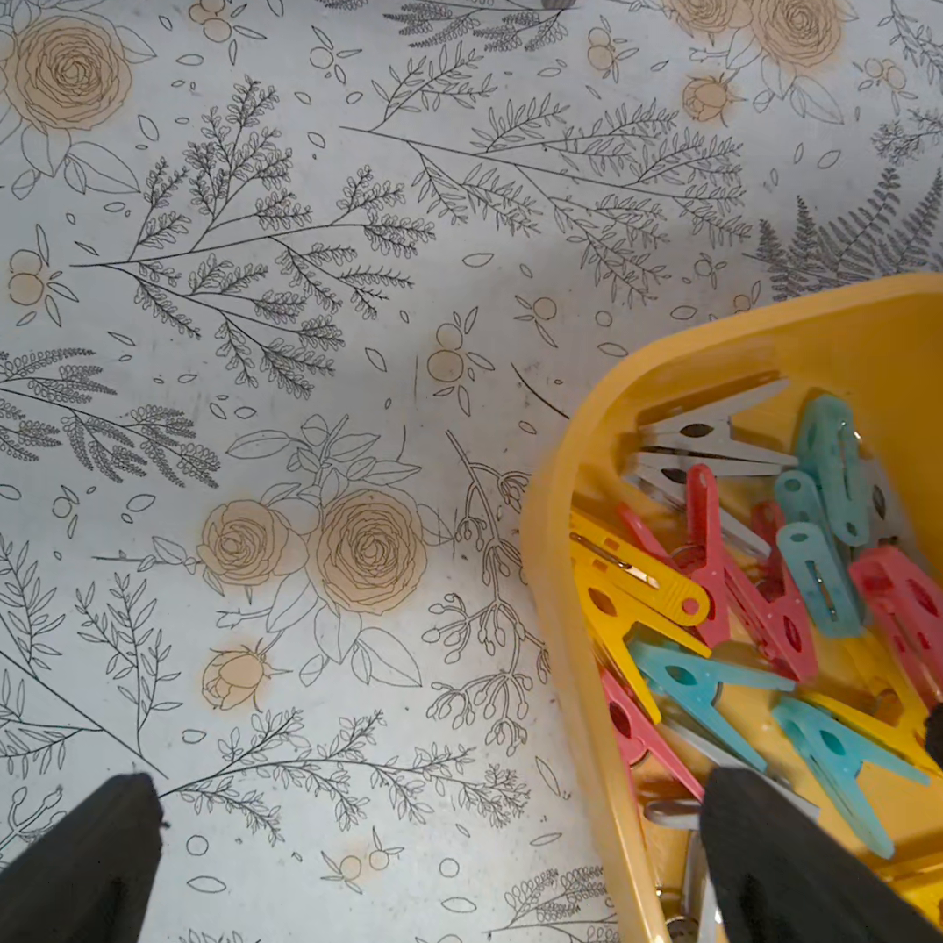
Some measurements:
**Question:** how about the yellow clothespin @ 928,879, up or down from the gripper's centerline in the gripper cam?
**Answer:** Down.

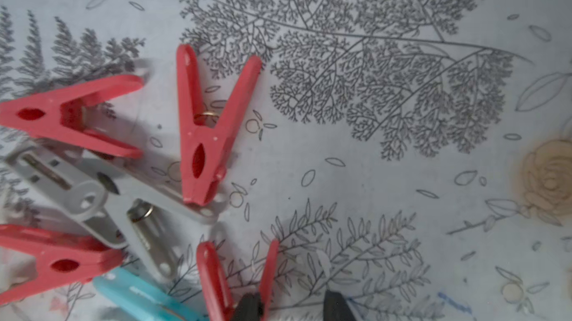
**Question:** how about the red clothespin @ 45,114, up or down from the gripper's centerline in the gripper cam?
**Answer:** Up.

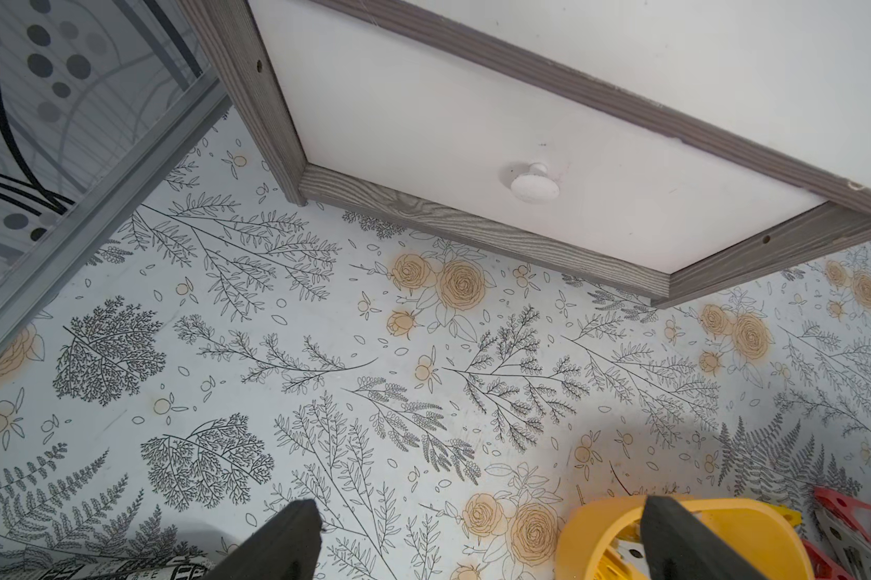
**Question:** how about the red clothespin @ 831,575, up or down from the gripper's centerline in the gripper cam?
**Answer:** Down.

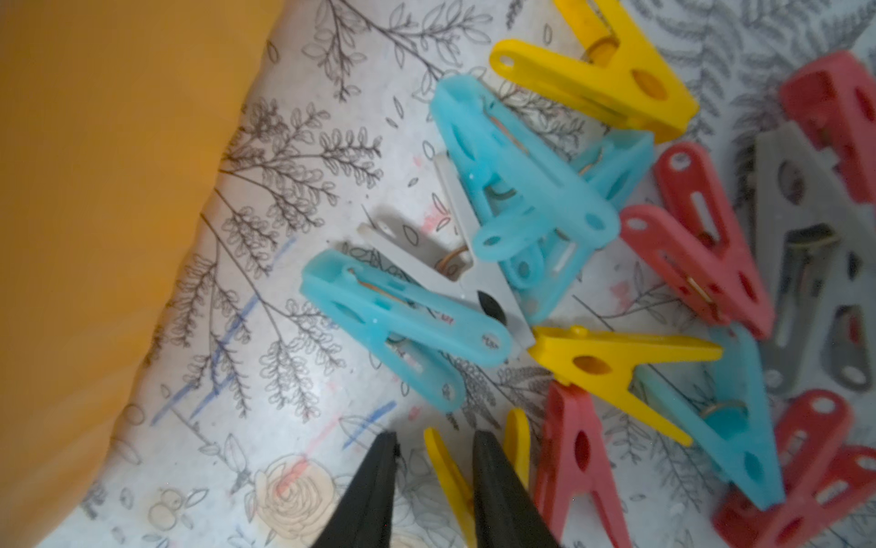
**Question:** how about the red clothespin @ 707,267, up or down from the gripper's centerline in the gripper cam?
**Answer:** Up.

